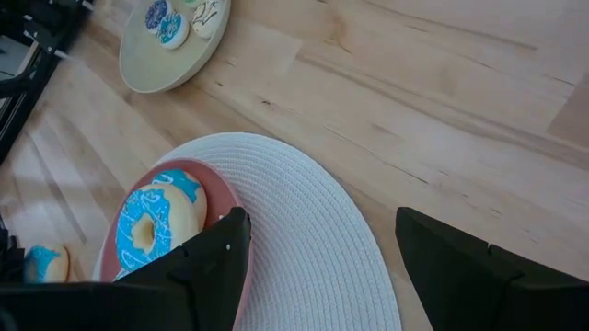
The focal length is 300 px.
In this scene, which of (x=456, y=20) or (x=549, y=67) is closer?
(x=549, y=67)

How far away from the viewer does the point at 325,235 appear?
0.241 meters

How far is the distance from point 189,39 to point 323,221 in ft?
0.985

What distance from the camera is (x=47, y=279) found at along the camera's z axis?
383 mm

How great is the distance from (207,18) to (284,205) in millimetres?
245

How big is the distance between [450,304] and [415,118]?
0.181 metres

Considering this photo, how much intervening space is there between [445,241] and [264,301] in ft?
0.688

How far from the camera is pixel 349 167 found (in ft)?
0.814

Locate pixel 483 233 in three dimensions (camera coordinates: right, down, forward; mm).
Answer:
(123, 43, 193)

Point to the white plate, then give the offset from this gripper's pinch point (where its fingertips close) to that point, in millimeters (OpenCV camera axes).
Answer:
(167, 62), offset (-181, -160, 288)

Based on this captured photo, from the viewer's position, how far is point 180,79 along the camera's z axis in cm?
35.4

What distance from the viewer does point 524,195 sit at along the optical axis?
0.188 metres

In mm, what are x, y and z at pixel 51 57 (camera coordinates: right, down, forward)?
(-474, -217, 577)

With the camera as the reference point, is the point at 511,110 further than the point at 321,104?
No

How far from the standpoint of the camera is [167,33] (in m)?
0.388

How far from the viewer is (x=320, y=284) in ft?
0.765

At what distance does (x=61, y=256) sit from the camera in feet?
1.320

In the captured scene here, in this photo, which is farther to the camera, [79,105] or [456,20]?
[79,105]
